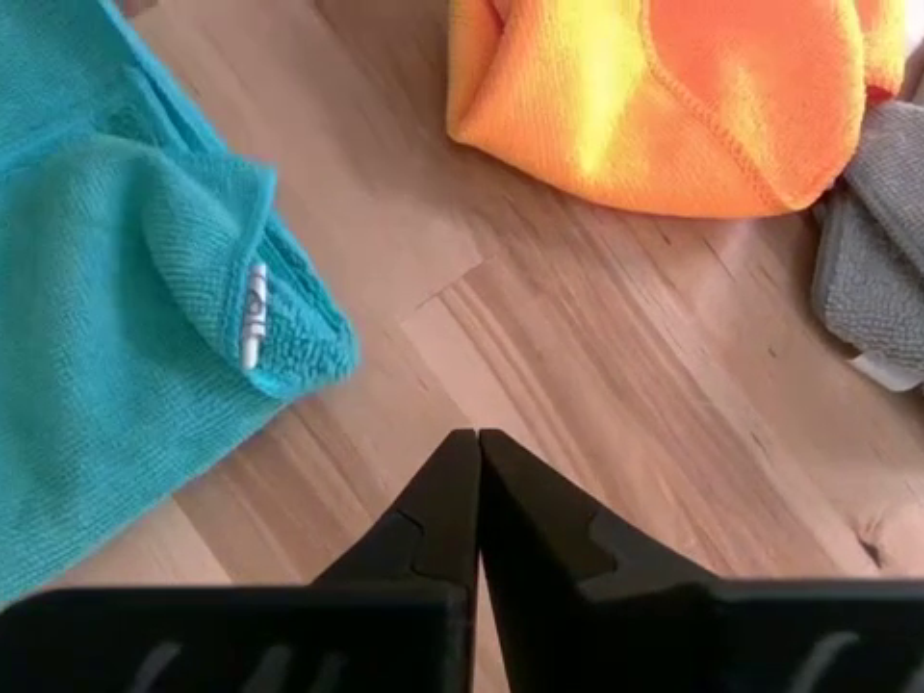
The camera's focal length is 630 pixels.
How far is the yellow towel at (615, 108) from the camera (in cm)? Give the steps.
Actual size ~ 14.5 cm
Edges: (449, 108), (863, 108)
Size in pixels = 863 - 449 = 414 px
Distance from the camera = focal length * actual size / size in pixels = 630 * 14.5 / 414 = 22.1 cm
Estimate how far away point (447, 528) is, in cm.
6.9
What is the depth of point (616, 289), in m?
0.222
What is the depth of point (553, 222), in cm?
22.3
